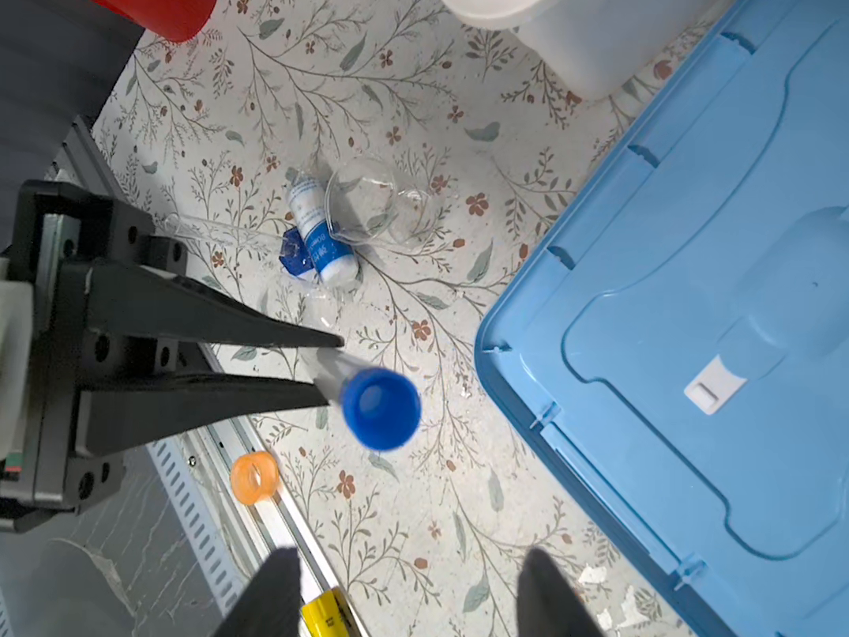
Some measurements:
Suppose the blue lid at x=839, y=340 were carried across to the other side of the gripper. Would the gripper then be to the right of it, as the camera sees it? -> Yes
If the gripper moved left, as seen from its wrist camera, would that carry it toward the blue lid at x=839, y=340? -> No
